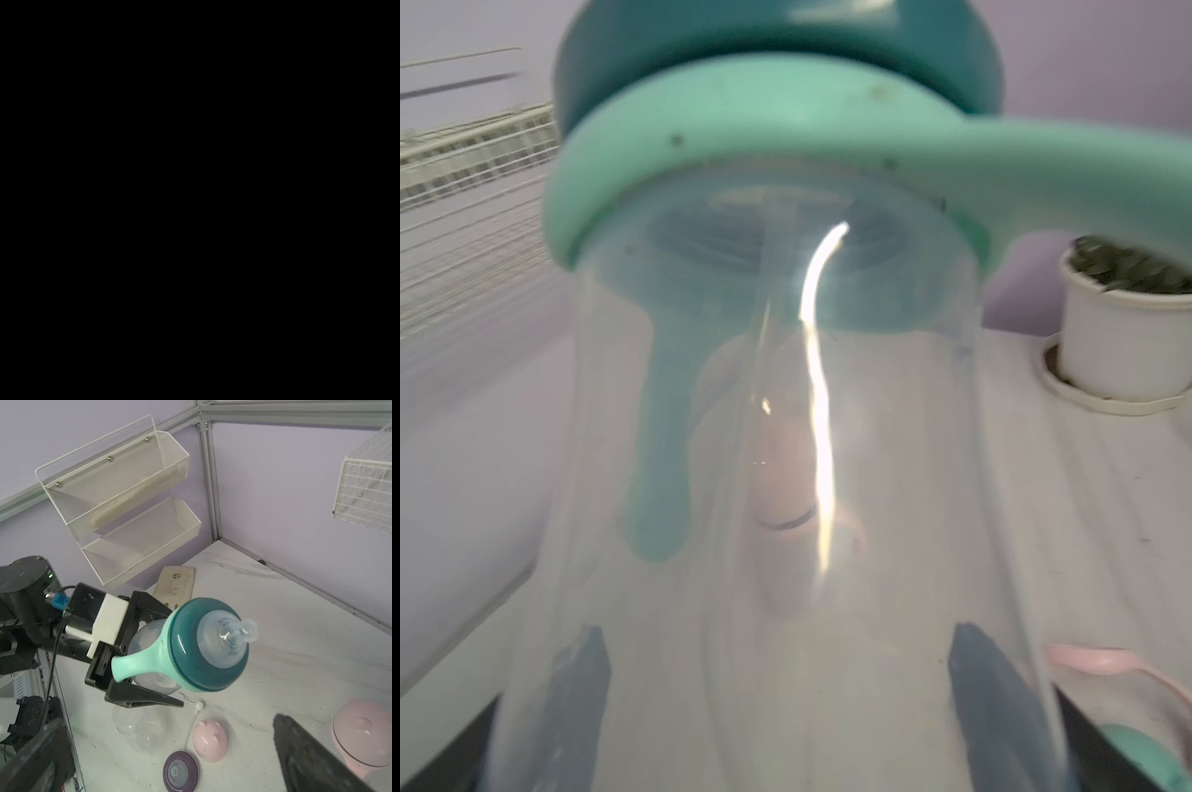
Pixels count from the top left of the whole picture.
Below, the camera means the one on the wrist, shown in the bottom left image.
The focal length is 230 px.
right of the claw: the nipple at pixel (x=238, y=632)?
yes
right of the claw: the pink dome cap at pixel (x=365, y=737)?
yes
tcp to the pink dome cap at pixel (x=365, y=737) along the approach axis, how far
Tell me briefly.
Something like 0.117 m.
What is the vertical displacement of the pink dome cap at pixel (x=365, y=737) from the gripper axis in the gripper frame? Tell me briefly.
Shift 0.173 m down to line up.
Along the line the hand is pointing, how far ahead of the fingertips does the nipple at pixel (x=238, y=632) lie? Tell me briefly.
0.068 m in the pointing direction.
